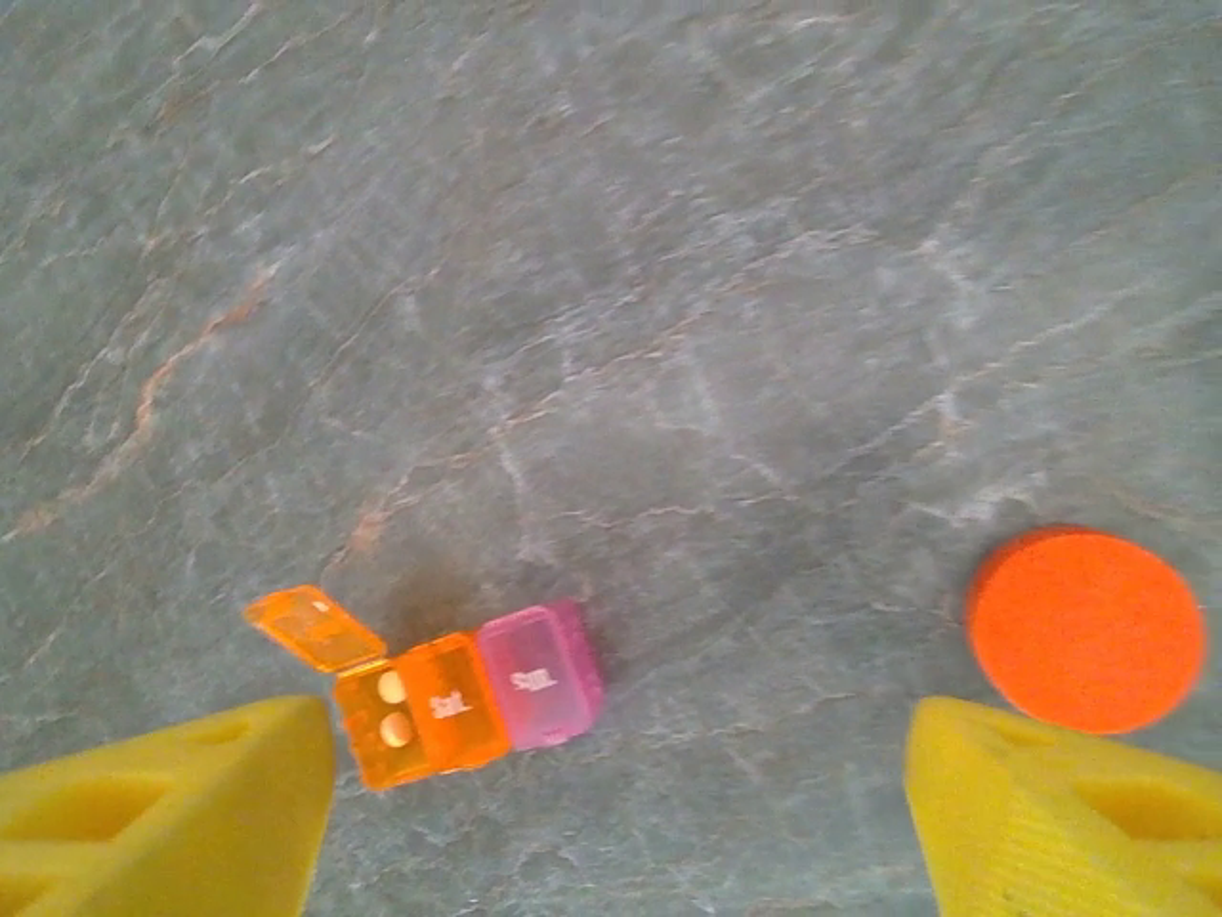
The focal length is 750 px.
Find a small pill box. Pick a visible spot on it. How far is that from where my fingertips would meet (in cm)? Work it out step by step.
Where the fingertips would meet: pixel (621, 733), depth: about 9.3 cm
Small pill box: pixel (537, 650), depth: about 22.4 cm
Forward = object depth - fingertip depth = 22.4 - 9.3 = 13.1 cm
Right of the fingertips: about -2.5 cm
Down from the fingertips: about 2.4 cm
Distance = sqrt(forward^2 + right^2 + down^2) = sqrt(13.1^2 + (-2.5)^2 + 2.4^2) = 13.6 cm
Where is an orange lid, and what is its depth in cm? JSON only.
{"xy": [1083, 625], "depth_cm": 18.6}
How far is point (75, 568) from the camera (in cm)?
31.0
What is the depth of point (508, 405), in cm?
25.1
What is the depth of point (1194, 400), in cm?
19.3
